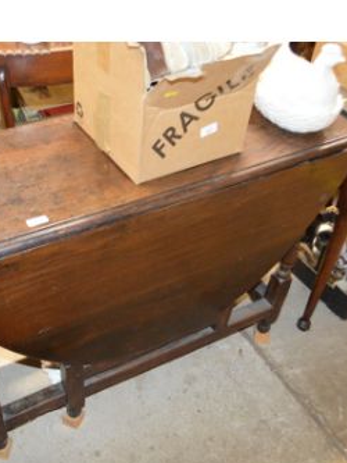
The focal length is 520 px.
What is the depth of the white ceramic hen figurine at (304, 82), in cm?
124.7
